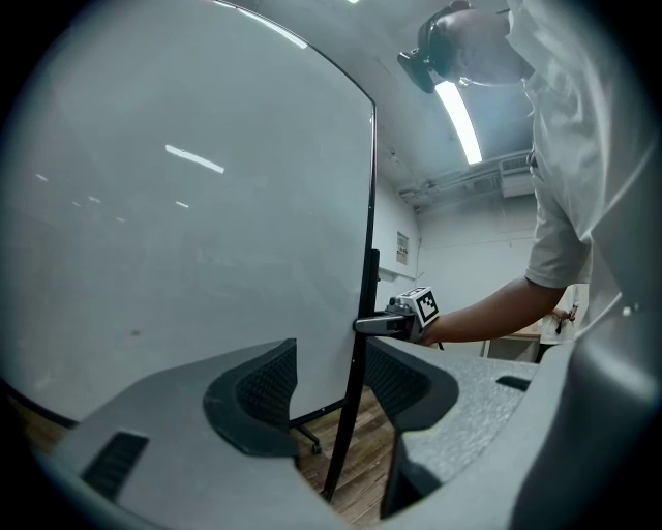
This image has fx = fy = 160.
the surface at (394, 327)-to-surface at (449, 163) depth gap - 6.1 feet
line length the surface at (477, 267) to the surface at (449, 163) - 6.6 feet
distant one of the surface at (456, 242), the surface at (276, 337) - the surface at (456, 242)
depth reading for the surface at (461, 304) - 8.0 feet
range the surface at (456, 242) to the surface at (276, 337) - 12.1 feet
